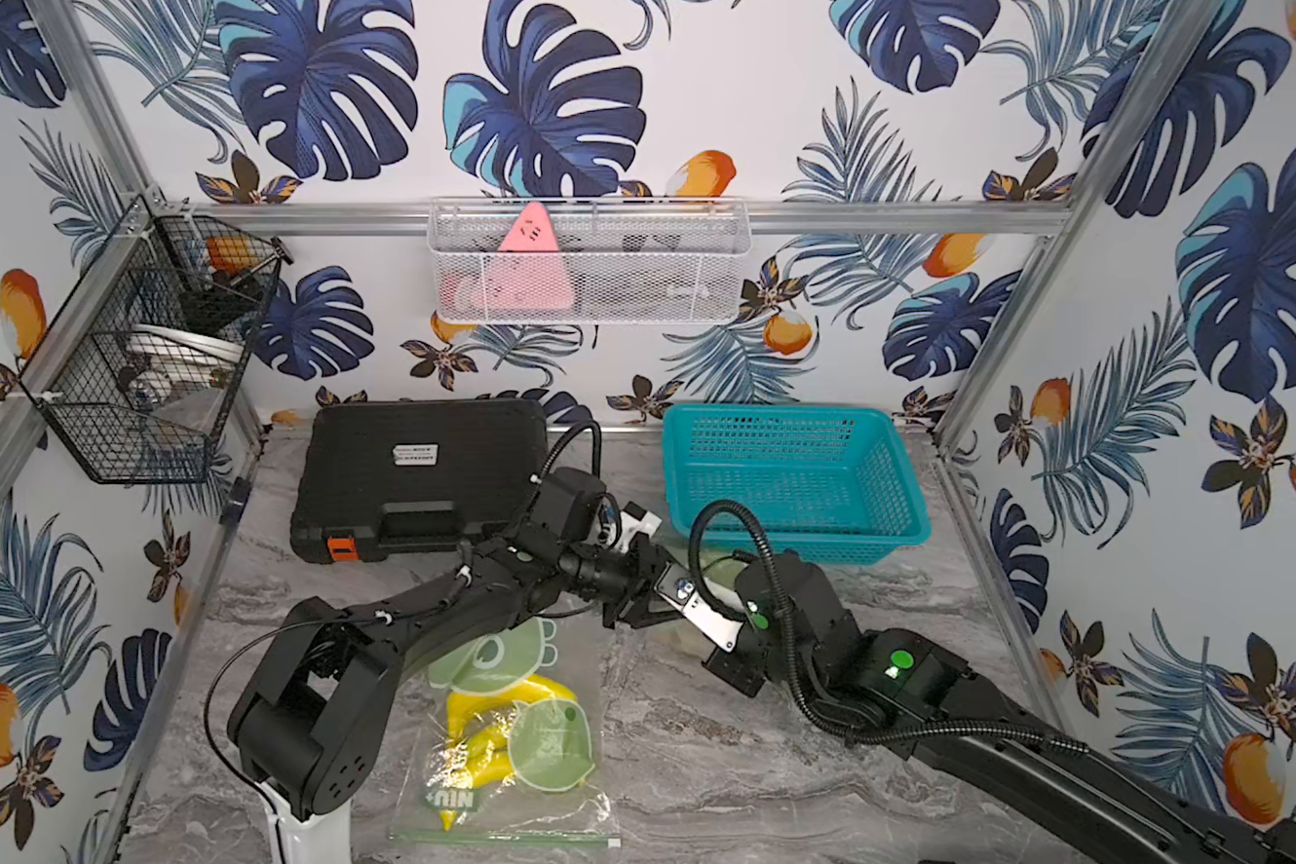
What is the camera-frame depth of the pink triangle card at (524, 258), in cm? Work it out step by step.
Opposite edges: (524, 206), (524, 311)
Real size ≈ 12.8 cm
Apparent size = 311 - 206 = 105 px
Focal length ≈ 730 px
Distance = focal length · real size / apparent size = 730 · 12.8 / 105 = 89.0 cm
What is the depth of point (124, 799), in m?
0.906
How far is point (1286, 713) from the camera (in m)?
0.669
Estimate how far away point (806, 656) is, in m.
0.551
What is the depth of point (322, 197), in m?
0.938
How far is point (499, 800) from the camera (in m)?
0.837
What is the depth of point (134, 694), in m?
0.948
